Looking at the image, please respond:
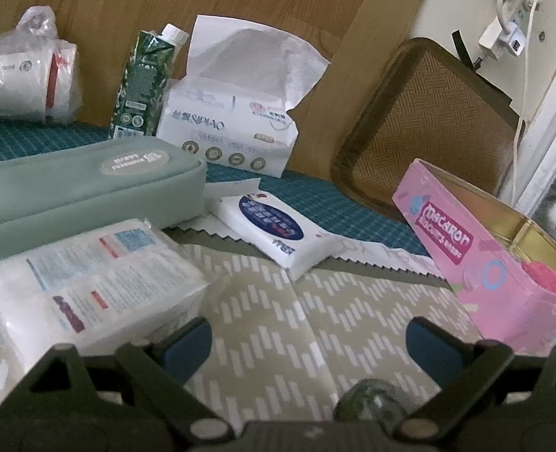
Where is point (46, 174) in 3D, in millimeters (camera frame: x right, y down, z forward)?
(-129, -29, 165)

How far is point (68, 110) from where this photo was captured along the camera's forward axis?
11.68 inches

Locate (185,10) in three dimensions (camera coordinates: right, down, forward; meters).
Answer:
(-0.118, -0.259, 0.362)

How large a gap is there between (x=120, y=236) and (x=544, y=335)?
346 millimetres

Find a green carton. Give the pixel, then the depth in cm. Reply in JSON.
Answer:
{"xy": [143, 83], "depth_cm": 31.2}

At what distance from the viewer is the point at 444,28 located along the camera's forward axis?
0.443m

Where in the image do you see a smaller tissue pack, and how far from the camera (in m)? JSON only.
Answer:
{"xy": [277, 226], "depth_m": 0.265}

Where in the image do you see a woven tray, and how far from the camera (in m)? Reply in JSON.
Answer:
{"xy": [425, 126], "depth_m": 0.500}

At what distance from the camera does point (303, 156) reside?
0.499m

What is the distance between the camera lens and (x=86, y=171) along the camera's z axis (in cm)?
18.4

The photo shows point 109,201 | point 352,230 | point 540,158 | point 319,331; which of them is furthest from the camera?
point 540,158

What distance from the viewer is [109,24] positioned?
346mm

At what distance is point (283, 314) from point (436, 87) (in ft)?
1.460

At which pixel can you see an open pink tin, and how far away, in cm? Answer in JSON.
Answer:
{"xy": [496, 274], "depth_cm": 26.3}

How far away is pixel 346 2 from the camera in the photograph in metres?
0.393

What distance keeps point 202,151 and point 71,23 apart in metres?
0.253

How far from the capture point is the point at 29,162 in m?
0.168

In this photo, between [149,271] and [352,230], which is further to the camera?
[352,230]

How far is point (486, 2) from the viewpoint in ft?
1.391

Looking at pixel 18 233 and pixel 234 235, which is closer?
pixel 18 233

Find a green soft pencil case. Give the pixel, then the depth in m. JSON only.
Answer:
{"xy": [57, 198], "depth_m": 0.152}

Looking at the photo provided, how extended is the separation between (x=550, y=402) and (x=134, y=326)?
12.9 centimetres

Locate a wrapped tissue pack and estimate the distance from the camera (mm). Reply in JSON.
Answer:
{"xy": [91, 289], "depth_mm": 122}
